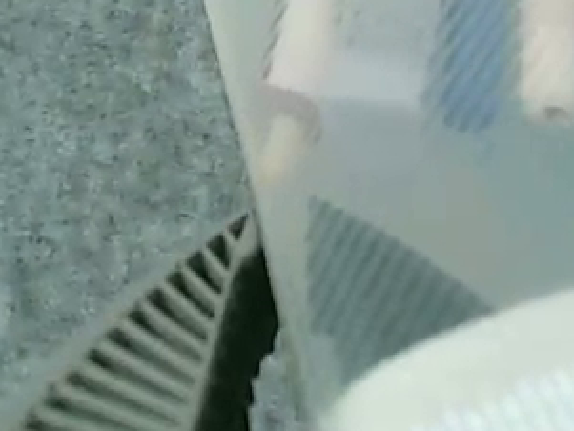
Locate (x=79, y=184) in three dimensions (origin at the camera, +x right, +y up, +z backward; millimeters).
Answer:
(-55, 9, -234)

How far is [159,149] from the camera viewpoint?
23.0cm

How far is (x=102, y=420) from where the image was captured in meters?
0.104

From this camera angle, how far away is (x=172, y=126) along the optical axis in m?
0.228

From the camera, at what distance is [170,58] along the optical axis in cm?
22.4

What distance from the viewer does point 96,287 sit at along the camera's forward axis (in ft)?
0.784

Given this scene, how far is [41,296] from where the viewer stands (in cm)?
24.2

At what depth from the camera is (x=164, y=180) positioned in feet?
0.760

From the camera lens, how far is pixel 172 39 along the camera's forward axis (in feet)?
0.733

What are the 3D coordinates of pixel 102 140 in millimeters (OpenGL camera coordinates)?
(-48, 20, -230)

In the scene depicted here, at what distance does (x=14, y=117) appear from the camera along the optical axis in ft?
0.757
